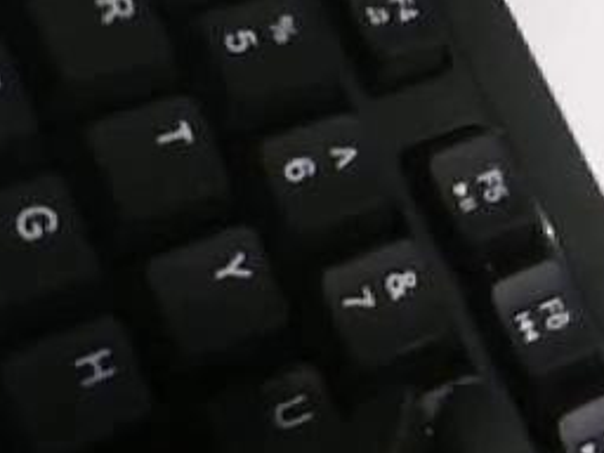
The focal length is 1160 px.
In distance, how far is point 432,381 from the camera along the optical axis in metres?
0.148

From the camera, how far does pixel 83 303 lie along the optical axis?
0.143 meters

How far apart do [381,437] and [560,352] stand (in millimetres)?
58

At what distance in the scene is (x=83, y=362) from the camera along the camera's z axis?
140 mm

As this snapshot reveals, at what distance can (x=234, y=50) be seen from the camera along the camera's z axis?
0.156 metres

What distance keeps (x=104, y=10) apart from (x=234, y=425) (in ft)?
0.185

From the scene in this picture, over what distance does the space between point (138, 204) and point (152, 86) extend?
0.057 feet

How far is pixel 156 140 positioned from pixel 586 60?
0.084m

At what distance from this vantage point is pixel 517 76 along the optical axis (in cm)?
16.7

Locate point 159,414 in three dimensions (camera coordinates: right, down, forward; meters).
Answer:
(-0.017, 0.022, 0.141)

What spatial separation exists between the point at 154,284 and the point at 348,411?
28mm

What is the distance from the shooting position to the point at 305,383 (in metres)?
0.144

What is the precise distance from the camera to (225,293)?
146 mm

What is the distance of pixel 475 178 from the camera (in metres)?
0.157

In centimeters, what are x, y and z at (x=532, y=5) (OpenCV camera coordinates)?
(4.0, -3.8, 19.8)

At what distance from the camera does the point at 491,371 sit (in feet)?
0.495

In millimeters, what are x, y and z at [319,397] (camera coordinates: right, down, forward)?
(2, 21, 144)
